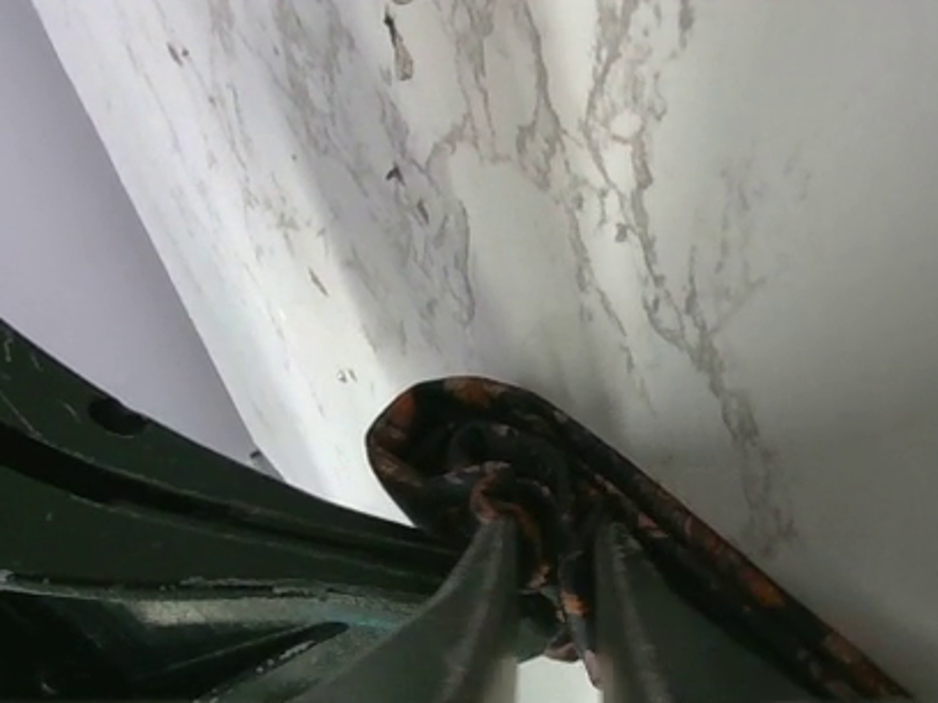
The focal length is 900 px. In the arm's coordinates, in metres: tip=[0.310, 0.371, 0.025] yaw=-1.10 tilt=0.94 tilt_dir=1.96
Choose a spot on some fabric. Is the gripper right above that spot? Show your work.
Fabric: pixel (466, 450)
Spot straight below the gripper: (576, 527)
Error right in the picture ≈ -0.028 m
Error up in the picture ≈ -0.002 m
Picture right, in the arm's axes = (cos(yaw), sin(yaw)) = (cos(-1.10), sin(-1.10)) = (0.454, -0.891)
Picture up, in the arm's axes = (-sin(yaw), cos(yaw)) = (0.891, 0.454)
Move = error right × picture right + error up × picture up = -0.028 × (0.454, -0.891) + (-0.002) × (0.891, 0.454) = (-0.014, 0.024) m
Goal = tip + move = (0.310, 0.371) + (-0.014, 0.024) = (0.296, 0.395) m
Length of the move = √((-0.014)² + 0.024²) = 0.028 m
Lined up (within 0.02 m)? 0.028 ≥ 0.02, so no
